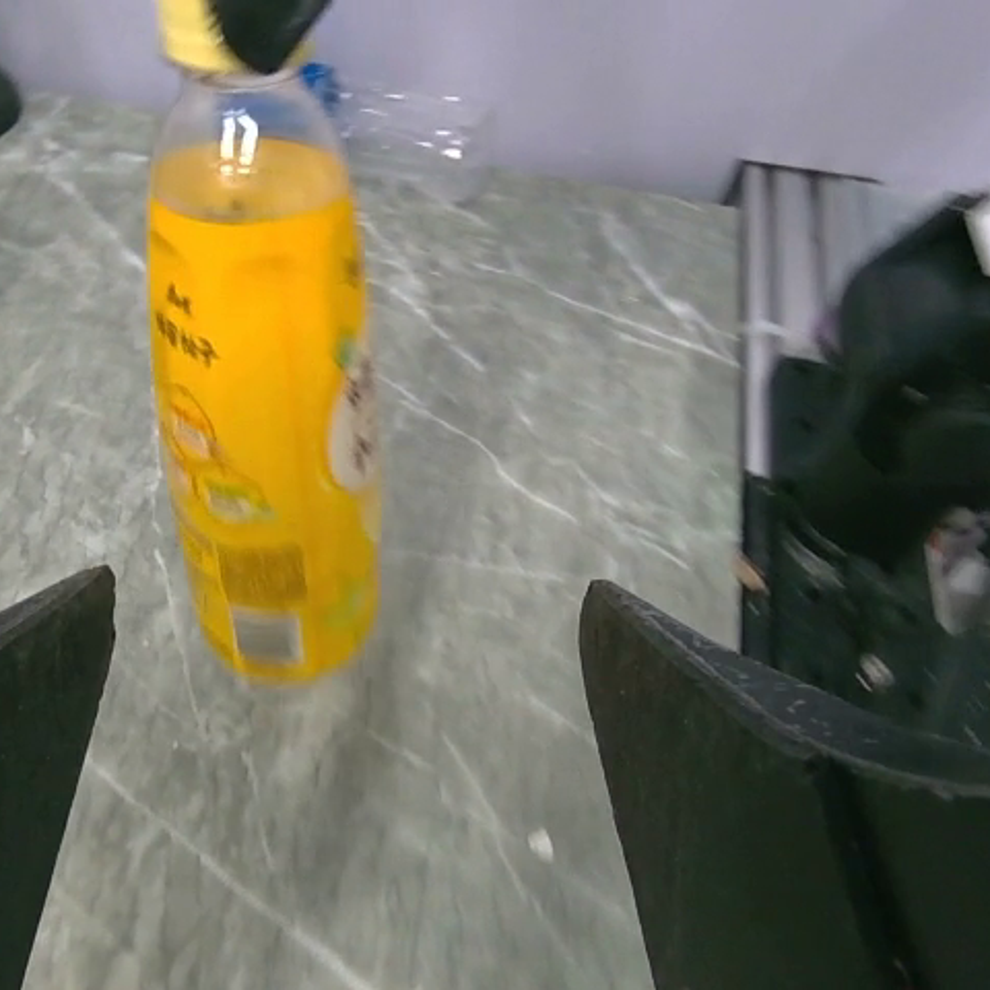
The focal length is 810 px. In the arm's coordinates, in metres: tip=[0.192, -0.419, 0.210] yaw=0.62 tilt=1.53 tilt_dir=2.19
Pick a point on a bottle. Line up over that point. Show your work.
Bottle: pixel (254, 256)
Spot straight below the gripper: (359, 853)
Gap right in the picture ≈ -0.024 m
Gap up in the picture ≈ 0.081 m
Picture right, in the arm's axes = (cos(yaw), sin(yaw)) = (cos(0.62), sin(0.62)) = (0.814, 0.581)
Picture up, in the arm's axes = (-sin(yaw), cos(yaw)) = (-0.581, 0.814)
Move = gap right × picture right + gap up × picture up = -0.024 × (0.814, 0.581) + 0.081 × (-0.581, 0.814) = (-0.067, 0.052) m
Target = tip + move = (0.192, -0.419) + (-0.067, 0.052) = (0.125, -0.367) m
Distance to move = √((-0.067)² + 0.052²) = 0.085 m
Lined up before moving (within 0.02 m)? 0.085 ≥ 0.02, so no
